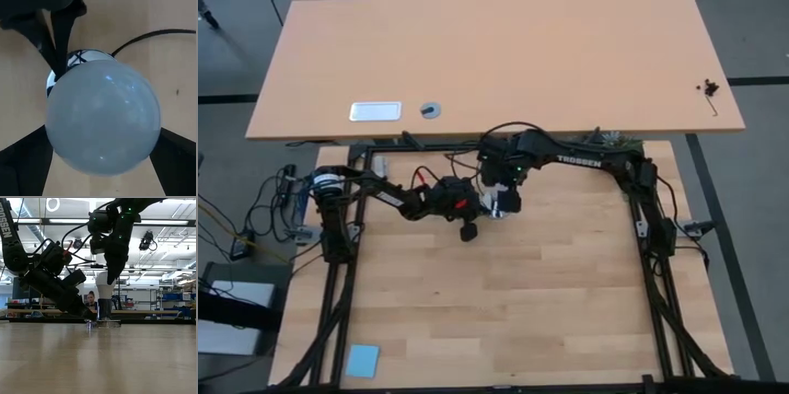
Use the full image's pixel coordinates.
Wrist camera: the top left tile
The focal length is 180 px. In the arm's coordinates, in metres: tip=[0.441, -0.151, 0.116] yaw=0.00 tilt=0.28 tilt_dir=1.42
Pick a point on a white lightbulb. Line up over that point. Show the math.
White lightbulb: pixel (103, 117)
Where the gripper would land: (99, 128)
Offset right in the image ≈ -0.002 m
Offset up in the image ≈ 0.012 m
Image right, in the arm's axes = (cos(yaw), sin(yaw)) = (cos(0.00), sin(0.00)) = (1.000, 0.000)
Image up, in the arm's axes = (-sin(yaw), cos(yaw)) = (0.000, 1.000)
Move = offset right * image right + offset up * image up = -0.002 * (1.000, 0.000) + 0.012 * (0.000, 1.000) = (-0.002, 0.012) m
Goal = tip + move = (0.441, -0.151) + (-0.002, 0.012) = (0.439, -0.139) m
Length of the move = sqrt((-0.002)^2 + 0.012^2) = 0.012 m
Lined up before the move (within 0.02 m)? 0.012 < 0.02, so yes
